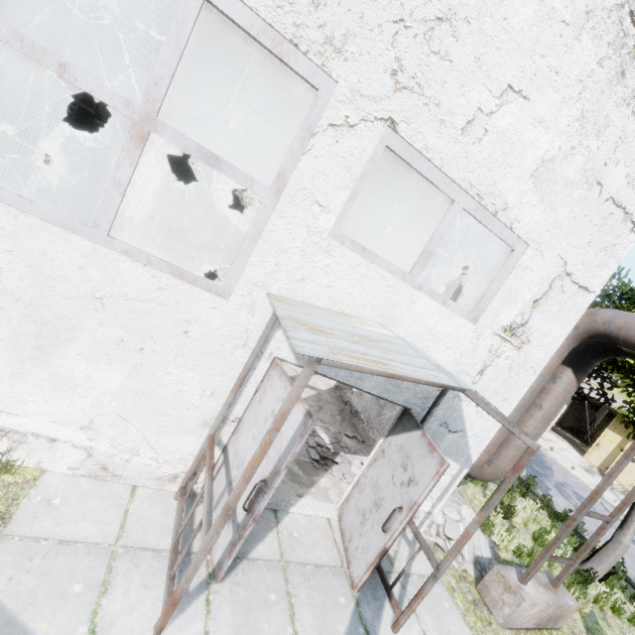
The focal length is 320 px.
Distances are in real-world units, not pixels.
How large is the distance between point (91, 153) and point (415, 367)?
45.1 ft

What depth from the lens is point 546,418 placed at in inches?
264

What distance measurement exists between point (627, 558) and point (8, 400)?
55.2 feet

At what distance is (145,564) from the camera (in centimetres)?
332

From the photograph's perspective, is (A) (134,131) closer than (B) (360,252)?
Yes

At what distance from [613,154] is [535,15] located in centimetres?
218

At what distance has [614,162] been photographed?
4.39 m

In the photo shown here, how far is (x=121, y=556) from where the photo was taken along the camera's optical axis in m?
3.27

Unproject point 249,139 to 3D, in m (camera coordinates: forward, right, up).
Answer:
(16.50, -3.53, 9.26)

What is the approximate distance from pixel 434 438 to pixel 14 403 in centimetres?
559

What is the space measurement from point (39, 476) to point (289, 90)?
9.56 meters

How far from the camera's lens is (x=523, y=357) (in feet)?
17.1

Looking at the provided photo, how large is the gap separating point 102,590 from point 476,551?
6502mm

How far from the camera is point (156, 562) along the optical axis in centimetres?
338

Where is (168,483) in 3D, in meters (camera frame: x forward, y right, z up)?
(4.17, -1.96, -2.18)

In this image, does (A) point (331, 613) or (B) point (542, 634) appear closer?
(A) point (331, 613)

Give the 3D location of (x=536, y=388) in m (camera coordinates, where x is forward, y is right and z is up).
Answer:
(6.25, 4.30, -1.40)

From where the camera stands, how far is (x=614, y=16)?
3688 millimetres

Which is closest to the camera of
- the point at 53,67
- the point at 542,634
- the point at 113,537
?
the point at 53,67

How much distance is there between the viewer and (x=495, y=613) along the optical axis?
5.12 metres

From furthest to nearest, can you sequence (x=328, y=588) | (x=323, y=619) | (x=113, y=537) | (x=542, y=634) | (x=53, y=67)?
(x=542, y=634) → (x=328, y=588) → (x=323, y=619) → (x=113, y=537) → (x=53, y=67)

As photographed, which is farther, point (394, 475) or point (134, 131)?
point (394, 475)

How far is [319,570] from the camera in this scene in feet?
14.1
